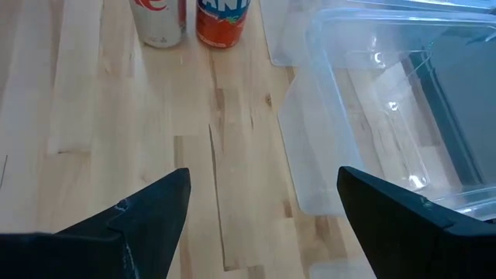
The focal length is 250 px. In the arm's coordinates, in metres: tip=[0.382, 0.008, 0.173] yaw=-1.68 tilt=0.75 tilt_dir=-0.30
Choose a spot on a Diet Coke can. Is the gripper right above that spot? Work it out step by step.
Diet Coke can: at (159, 15)
Where the gripper would land: (225, 215)
Error right in the image ≈ -0.089 m
Error up in the image ≈ 0.208 m
Image right, in the arm's axes = (cos(yaw), sin(yaw)) = (cos(-1.68), sin(-1.68)) = (-0.109, -0.994)
Image up, in the arm's axes = (-sin(yaw), cos(yaw)) = (0.994, -0.109)
Move = error right × image right + error up × image up = -0.089 × (-0.109, -0.994) + 0.208 × (0.994, -0.109) = (0.216, 0.066) m
Target = tip + move = (0.382, 0.008) + (0.216, 0.066) = (0.598, 0.074) m
Distance to move = √(0.216² + 0.066²) = 0.226 m
Lined up (within 0.02 m)? 0.226 ≥ 0.02, so no
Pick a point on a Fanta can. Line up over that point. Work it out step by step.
Fanta can: at (221, 14)
Where the gripper would land: (225, 215)
Error right in the image ≈ -0.021 m
Error up in the image ≈ 0.217 m
Image right, in the arm's axes = (cos(yaw), sin(yaw)) = (cos(-1.68), sin(-1.68)) = (-0.109, -0.994)
Image up, in the arm's axes = (-sin(yaw), cos(yaw)) = (0.994, -0.109)
Move = error right × image right + error up × image up = -0.021 × (-0.109, -0.994) + 0.217 × (0.994, -0.109) = (0.218, -0.003) m
Target = tip + move = (0.382, 0.008) + (0.218, -0.003) = (0.600, 0.005) m
Distance to move = √(0.218² + (-0.003)²) = 0.218 m
Already lined up (within 0.02 m)? 0.218 ≥ 0.02, so no
